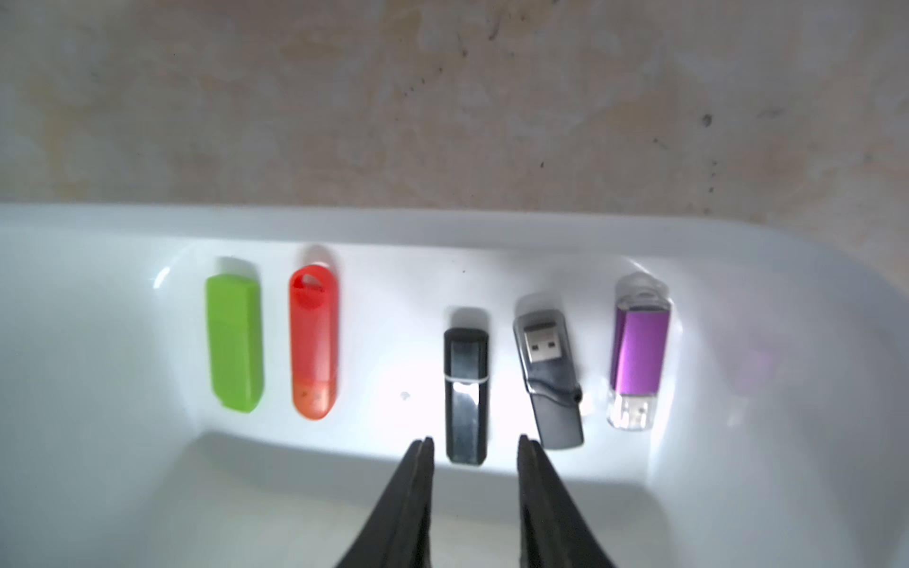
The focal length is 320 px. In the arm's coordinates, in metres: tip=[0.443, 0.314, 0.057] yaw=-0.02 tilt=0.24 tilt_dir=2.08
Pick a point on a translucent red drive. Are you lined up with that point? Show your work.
Translucent red drive: at (314, 339)
Where the gripper would land: (473, 390)
Error right in the picture ≈ -0.065 m
Error up in the picture ≈ 0.018 m
Picture right, in the arm's axes = (cos(yaw), sin(yaw)) = (cos(-0.02), sin(-0.02)) = (1.000, -0.020)
Picture up, in the arm's axes = (-sin(yaw), cos(yaw)) = (0.020, 1.000)
Move = error right × picture right + error up × picture up = -0.065 × (1.000, -0.020) + 0.018 × (0.020, 1.000) = (-0.065, 0.019) m
Goal = tip + move = (0.443, 0.314) + (-0.065, 0.019) = (0.378, 0.333) m
Length of the move = √((-0.065)² + 0.019²) = 0.068 m
Lined up (within 0.02 m)? 0.068 ≥ 0.02, so no
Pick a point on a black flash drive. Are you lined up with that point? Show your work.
Black flash drive: at (466, 393)
Where the gripper would land: (473, 390)
Error right in the picture ≈ -0.003 m
Error up in the picture ≈ -0.001 m
Picture right, in the arm's axes = (cos(yaw), sin(yaw)) = (cos(-0.02), sin(-0.02)) = (1.000, -0.020)
Picture up, in the arm's axes = (-sin(yaw), cos(yaw)) = (0.020, 1.000)
Move = error right × picture right + error up × picture up = -0.003 × (1.000, -0.020) + (-0.001) × (0.020, 1.000) = (-0.003, -0.001) m
Goal = tip + move = (0.443, 0.314) + (-0.003, -0.001) = (0.440, 0.313) m
Length of the move = √((-0.003)² + (-0.001)²) = 0.003 m
Lined up (within 0.02 m)? 0.003 < 0.02, so yes
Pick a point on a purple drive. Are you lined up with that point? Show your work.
Purple drive: at (640, 354)
Where the gripper would land: (473, 390)
Error right in the picture ≈ 0.061 m
Error up in the picture ≈ 0.019 m
Picture right, in the arm's axes = (cos(yaw), sin(yaw)) = (cos(-0.02), sin(-0.02)) = (1.000, -0.020)
Picture up, in the arm's axes = (-sin(yaw), cos(yaw)) = (0.020, 1.000)
Move = error right × picture right + error up × picture up = 0.061 × (1.000, -0.020) + 0.019 × (0.020, 1.000) = (0.061, 0.018) m
Goal = tip + move = (0.443, 0.314) + (0.061, 0.018) = (0.504, 0.332) m
Length of the move = √(0.061² + 0.018²) = 0.064 m
Lined up (within 0.02 m)? 0.064 ≥ 0.02, so no
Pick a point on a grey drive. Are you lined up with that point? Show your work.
Grey drive: at (551, 383)
Where the gripper would land: (473, 390)
Error right in the picture ≈ 0.030 m
Error up in the picture ≈ 0.007 m
Picture right, in the arm's axes = (cos(yaw), sin(yaw)) = (cos(-0.02), sin(-0.02)) = (1.000, -0.020)
Picture up, in the arm's axes = (-sin(yaw), cos(yaw)) = (0.020, 1.000)
Move = error right × picture right + error up × picture up = 0.030 × (1.000, -0.020) + 0.007 × (0.020, 1.000) = (0.030, 0.006) m
Goal = tip + move = (0.443, 0.314) + (0.030, 0.006) = (0.473, 0.320) m
Length of the move = √(0.030² + 0.006²) = 0.031 m
Lined up (within 0.02 m)? 0.031 ≥ 0.02, so no
